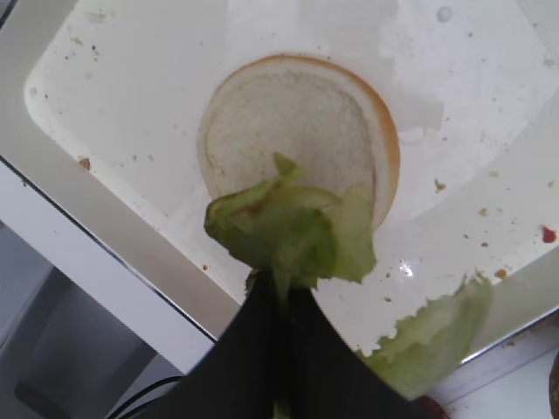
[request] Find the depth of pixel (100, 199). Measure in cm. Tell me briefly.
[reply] Pixel (100, 199) lies at roughly 22.1 centimeters from the camera.
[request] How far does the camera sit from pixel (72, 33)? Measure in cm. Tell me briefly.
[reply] From the viewpoint of this photo, pixel (72, 33) is 19.9 centimeters away.
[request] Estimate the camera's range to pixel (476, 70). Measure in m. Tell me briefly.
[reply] The distance from the camera to pixel (476, 70) is 0.179 meters.
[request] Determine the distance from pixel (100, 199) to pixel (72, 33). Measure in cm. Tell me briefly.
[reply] Pixel (100, 199) and pixel (72, 33) sit about 8.0 centimeters from each other.
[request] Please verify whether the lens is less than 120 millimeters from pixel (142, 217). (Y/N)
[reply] N
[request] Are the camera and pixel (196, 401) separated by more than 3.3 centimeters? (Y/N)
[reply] Y
